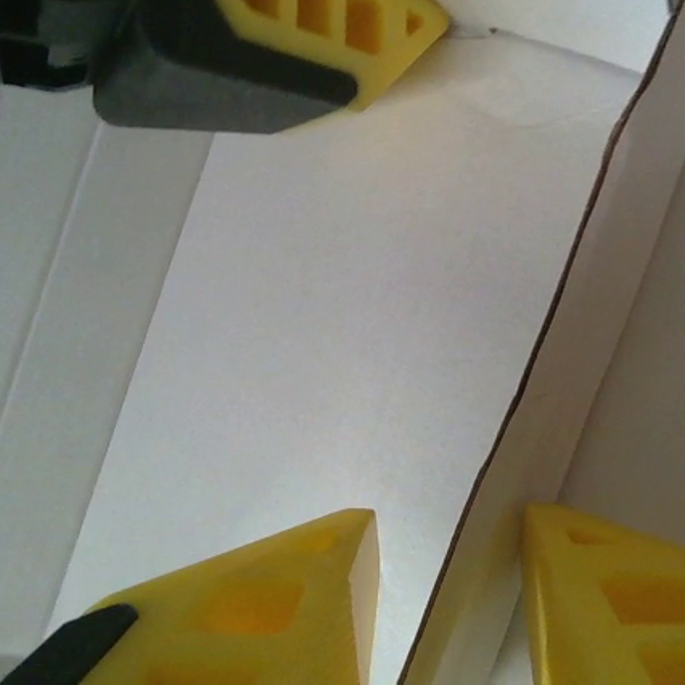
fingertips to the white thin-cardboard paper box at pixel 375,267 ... 0.062 meters
